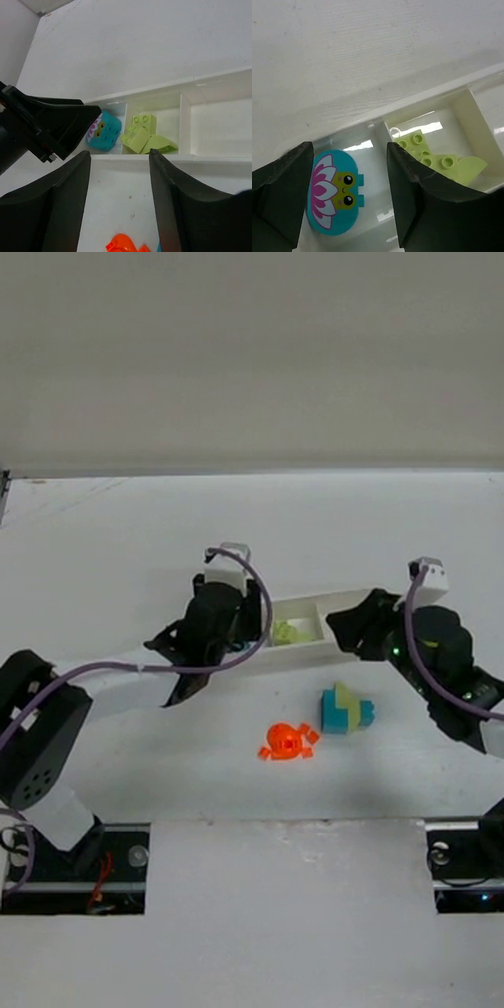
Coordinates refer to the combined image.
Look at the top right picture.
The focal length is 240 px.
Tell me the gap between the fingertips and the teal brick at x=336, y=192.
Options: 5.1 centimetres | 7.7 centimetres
5.1 centimetres
